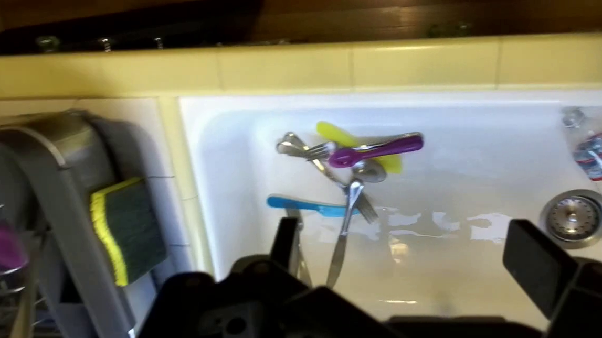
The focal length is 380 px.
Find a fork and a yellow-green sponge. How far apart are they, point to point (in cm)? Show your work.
Fork: at (367, 208), depth ≈ 68.7 cm
Yellow-green sponge: at (128, 230), depth ≈ 46.9 cm
Gap in the image plane ≈ 31.4 cm
Depth gap = 68.7 - 46.9 = 21.8 cm
Straight-line distance = √(gap in the image plane² + depth gap²) = √(31.4² + 21.8²) = 38.2 cm
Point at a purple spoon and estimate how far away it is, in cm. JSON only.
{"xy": [377, 151], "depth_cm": 62.9}
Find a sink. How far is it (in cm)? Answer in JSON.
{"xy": [460, 173], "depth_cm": 63.7}
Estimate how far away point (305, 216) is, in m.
0.71
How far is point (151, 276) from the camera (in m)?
0.55
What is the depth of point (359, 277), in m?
0.75
